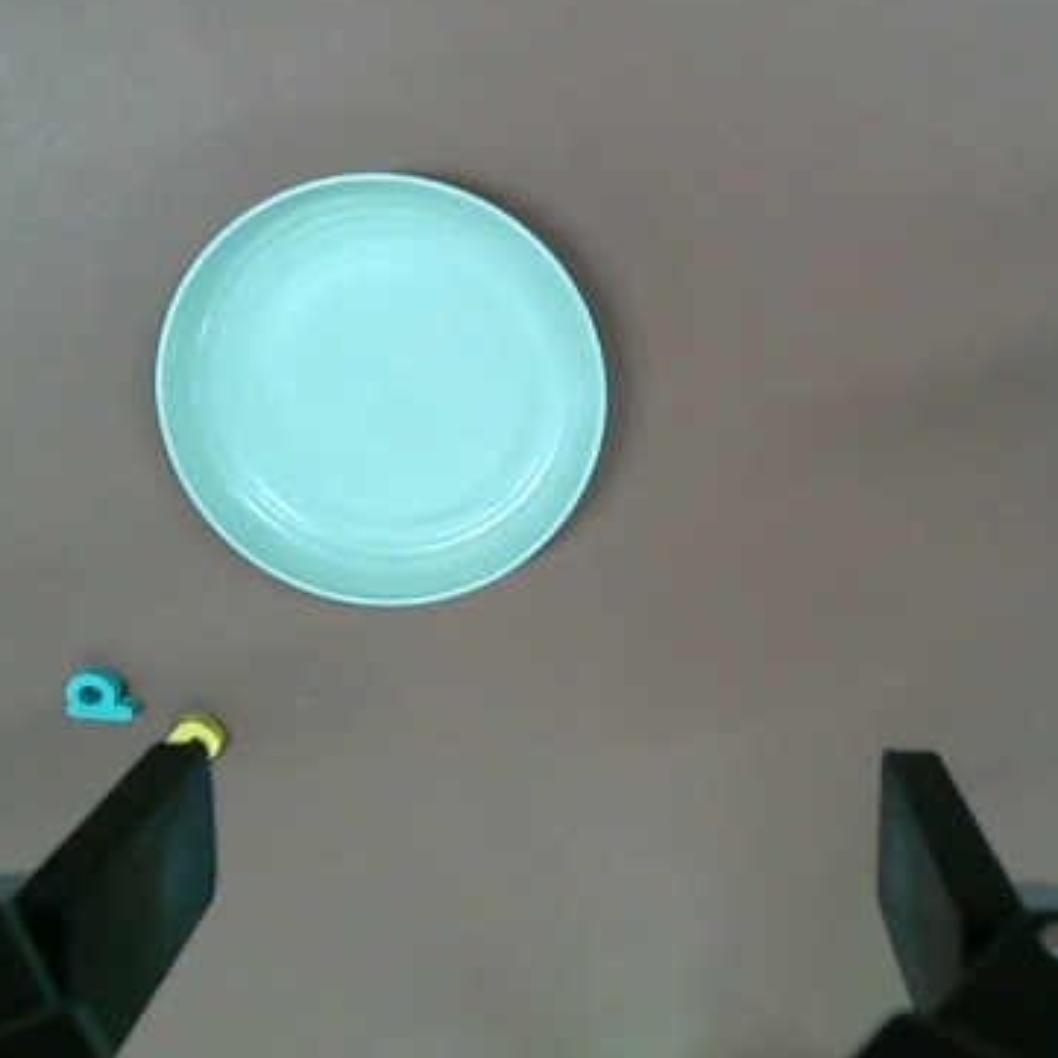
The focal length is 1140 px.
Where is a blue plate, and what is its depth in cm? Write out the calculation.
Position in the image: (379, 364)
Opposite edges: (156, 389), (605, 389)
Size in pixels = 605 - 156 = 449 px
Real size ~ 20.0 cm
Distance = focal length * real size / size in pixels = 1140 * 20.0 / 449 = 50.8 cm
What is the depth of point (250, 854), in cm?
58.5
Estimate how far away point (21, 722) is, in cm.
56.4
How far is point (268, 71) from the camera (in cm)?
49.4
